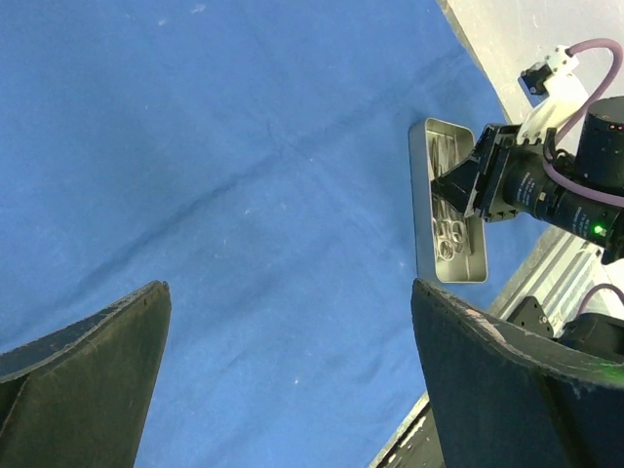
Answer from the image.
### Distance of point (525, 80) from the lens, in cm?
40.5 centimeters

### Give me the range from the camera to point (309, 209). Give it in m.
0.435 meters

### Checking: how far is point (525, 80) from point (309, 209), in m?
0.239 meters

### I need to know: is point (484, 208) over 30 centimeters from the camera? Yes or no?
yes

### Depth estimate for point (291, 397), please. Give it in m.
0.390 meters

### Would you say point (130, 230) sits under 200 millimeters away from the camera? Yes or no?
no

